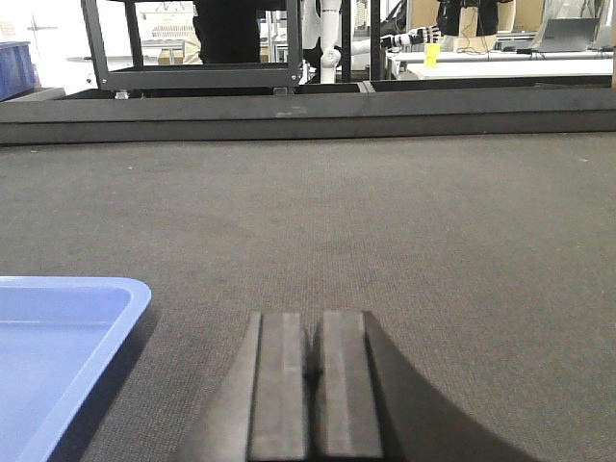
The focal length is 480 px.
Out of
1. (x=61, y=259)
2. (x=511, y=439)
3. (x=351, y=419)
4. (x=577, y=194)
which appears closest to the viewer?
(x=351, y=419)

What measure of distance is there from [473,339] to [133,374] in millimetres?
239

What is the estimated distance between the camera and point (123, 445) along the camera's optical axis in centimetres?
27.1

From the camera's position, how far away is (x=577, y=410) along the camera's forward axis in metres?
0.28

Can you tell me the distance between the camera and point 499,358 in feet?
1.07

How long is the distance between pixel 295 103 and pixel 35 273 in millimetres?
526

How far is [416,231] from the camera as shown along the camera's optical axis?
1.711 ft

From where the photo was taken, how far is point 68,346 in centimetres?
34.8

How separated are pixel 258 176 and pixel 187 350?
397 mm

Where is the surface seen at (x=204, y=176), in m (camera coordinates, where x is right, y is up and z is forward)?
(-0.155, 0.058, 0.719)

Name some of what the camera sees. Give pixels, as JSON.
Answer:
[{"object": "yellow cup", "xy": [432, 53]}]

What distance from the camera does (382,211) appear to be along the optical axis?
1.889ft

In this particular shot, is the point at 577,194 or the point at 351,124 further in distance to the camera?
the point at 351,124

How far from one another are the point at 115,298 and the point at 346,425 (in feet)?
1.08

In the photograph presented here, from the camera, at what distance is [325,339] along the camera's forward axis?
100 millimetres

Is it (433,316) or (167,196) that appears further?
(167,196)

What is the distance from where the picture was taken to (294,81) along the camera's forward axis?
1408 millimetres

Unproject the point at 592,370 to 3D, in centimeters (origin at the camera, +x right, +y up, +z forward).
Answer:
(18.6, -10.1, 31.3)
